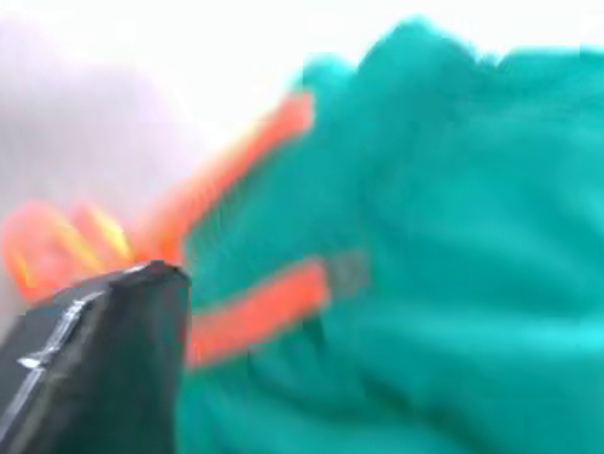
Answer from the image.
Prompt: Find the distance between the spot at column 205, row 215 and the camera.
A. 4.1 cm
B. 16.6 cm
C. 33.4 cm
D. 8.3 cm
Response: B

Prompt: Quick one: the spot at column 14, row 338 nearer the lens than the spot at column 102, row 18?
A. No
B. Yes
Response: B

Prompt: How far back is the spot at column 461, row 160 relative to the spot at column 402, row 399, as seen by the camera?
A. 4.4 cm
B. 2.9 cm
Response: B

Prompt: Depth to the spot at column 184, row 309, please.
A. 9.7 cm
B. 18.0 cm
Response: A

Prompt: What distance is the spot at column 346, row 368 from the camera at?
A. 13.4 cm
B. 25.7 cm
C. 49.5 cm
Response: A

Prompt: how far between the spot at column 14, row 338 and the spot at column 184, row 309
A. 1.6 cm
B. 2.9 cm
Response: B

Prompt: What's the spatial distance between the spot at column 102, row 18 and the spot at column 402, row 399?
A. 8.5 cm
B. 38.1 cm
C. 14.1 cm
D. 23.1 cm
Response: D

